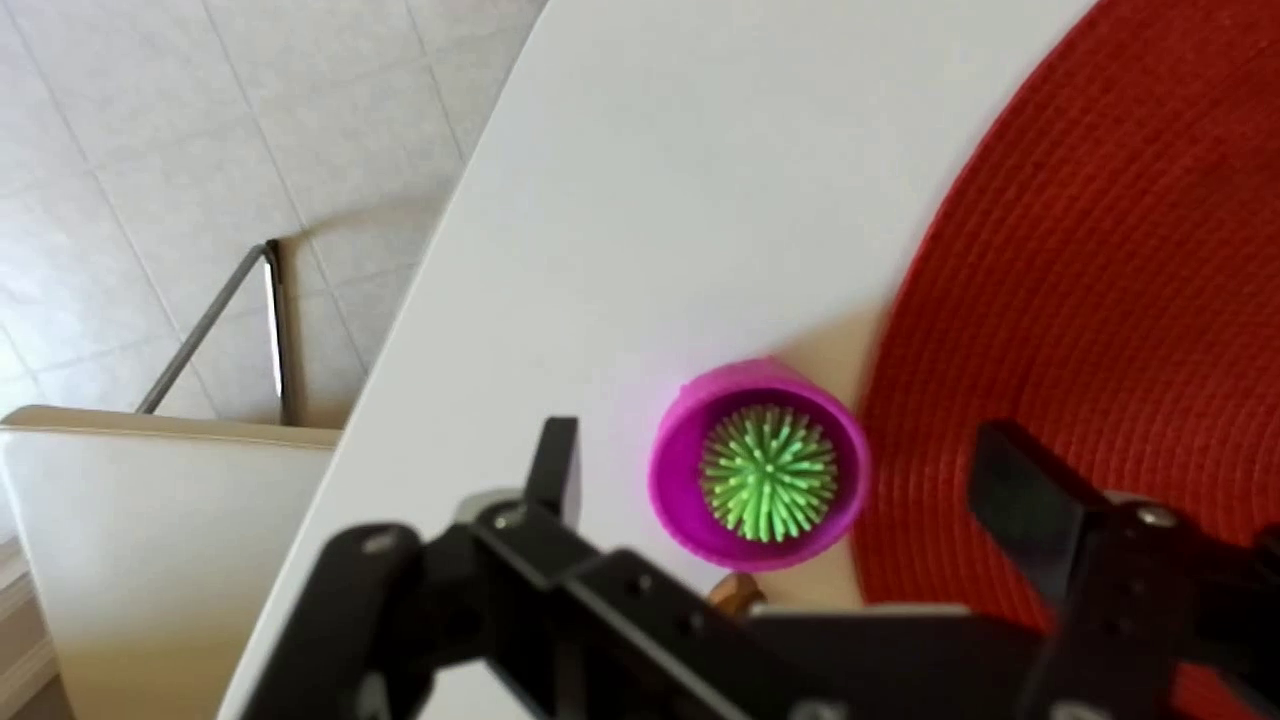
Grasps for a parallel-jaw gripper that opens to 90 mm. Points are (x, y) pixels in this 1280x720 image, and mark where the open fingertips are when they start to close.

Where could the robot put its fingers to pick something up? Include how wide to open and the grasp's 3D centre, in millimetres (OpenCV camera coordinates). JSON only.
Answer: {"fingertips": [[615, 463], [889, 410]], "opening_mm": 81, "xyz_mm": [32, 22, 215]}

